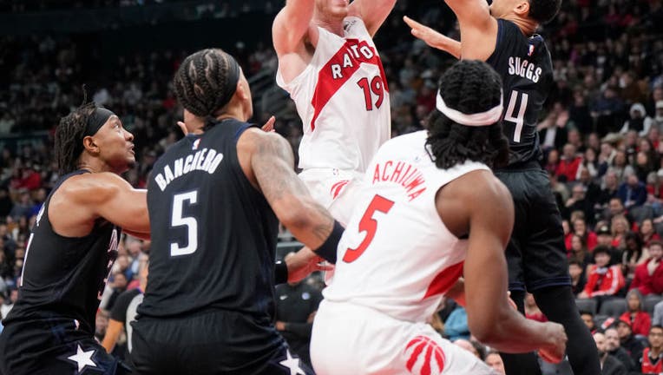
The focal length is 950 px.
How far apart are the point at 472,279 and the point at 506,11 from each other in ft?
8.00

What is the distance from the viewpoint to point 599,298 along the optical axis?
12773 millimetres

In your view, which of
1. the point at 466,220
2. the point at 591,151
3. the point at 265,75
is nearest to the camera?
the point at 466,220

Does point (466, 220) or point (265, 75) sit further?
point (265, 75)

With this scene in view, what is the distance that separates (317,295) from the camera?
11.8 meters

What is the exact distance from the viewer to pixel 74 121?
18.1 ft

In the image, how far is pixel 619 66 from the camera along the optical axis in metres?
18.9

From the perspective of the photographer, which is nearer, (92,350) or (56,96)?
(92,350)

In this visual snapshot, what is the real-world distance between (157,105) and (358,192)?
22.9 metres

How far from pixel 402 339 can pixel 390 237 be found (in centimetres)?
43

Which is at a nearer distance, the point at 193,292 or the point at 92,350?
the point at 193,292

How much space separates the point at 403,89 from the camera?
895 inches

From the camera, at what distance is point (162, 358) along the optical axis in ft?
13.5

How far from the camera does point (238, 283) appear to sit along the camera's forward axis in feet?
13.4

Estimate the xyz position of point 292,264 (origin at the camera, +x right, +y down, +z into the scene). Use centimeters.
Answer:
(-21, 40, 499)

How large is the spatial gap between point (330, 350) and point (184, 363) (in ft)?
2.05

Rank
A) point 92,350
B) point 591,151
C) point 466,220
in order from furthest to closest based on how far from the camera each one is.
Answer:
point 591,151, point 92,350, point 466,220

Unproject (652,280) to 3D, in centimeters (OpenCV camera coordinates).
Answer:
(434, 126, 1289)

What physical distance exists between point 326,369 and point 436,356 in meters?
0.48

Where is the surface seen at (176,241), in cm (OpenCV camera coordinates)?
(-68, 24, 417)

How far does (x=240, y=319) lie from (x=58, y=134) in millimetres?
2119

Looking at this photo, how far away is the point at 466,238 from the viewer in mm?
3990

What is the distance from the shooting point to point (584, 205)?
1523 cm
